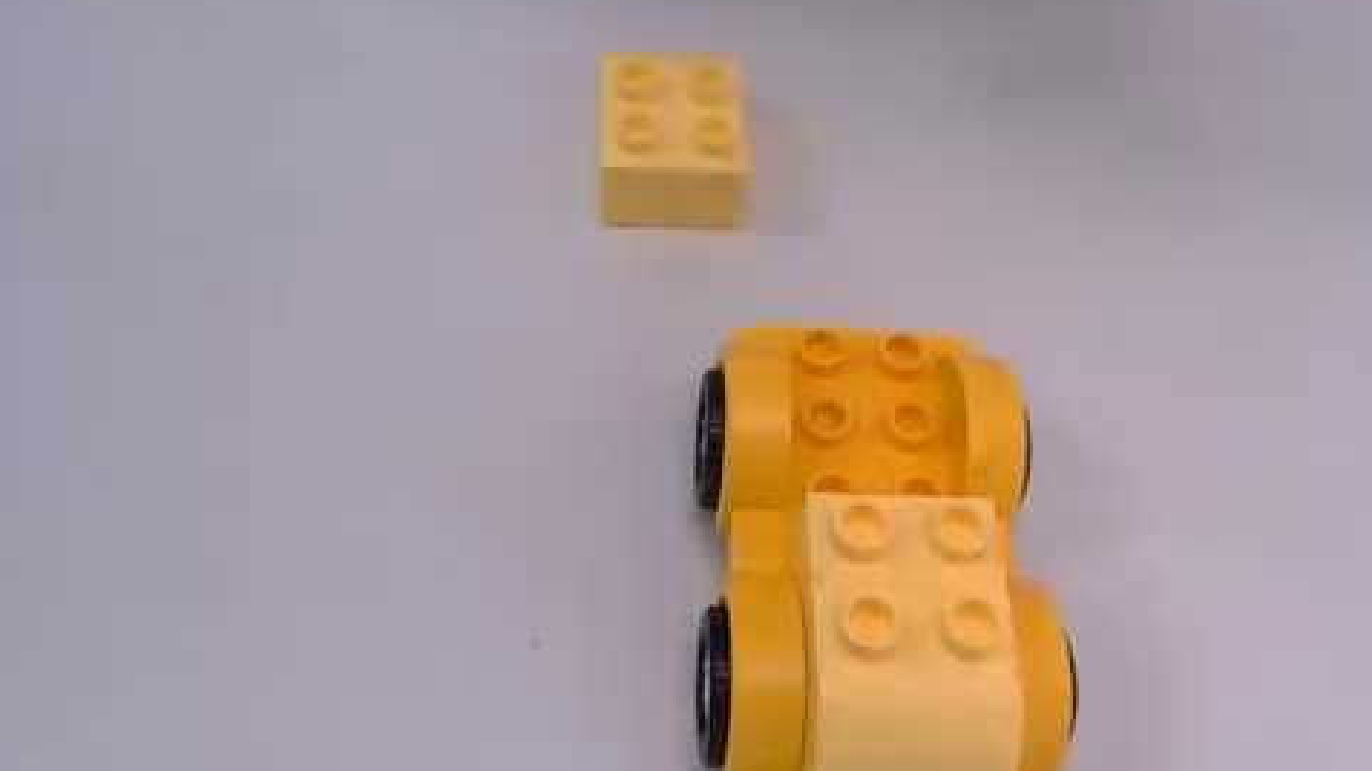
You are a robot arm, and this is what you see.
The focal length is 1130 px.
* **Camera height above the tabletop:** 19.6 cm
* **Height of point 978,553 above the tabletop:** 4.3 cm
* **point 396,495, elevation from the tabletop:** 0.0 cm
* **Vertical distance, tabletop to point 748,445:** 3.0 cm
